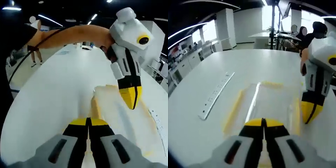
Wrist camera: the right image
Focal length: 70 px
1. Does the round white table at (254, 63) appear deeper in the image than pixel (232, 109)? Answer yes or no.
yes
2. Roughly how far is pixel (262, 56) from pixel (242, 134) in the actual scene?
Measured in 3D, the distance from pixel (262, 56) to pixel (242, 134) is 56.3 centimeters.
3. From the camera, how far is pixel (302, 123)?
The depth of pixel (302, 123) is 16.6 centimeters.
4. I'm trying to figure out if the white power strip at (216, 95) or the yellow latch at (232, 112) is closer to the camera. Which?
In this photo, of the white power strip at (216, 95) and the yellow latch at (232, 112), the one closer to the camera is the yellow latch.
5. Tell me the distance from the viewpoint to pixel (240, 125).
The z-distance from the camera to pixel (240, 125) is 19.8 centimeters.
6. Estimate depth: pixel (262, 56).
From the viewpoint of this photo, pixel (262, 56) is 54.9 centimeters away.
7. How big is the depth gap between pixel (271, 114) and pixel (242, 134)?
Pixel (271, 114) is farther from the camera than pixel (242, 134) by 14.8 centimeters.
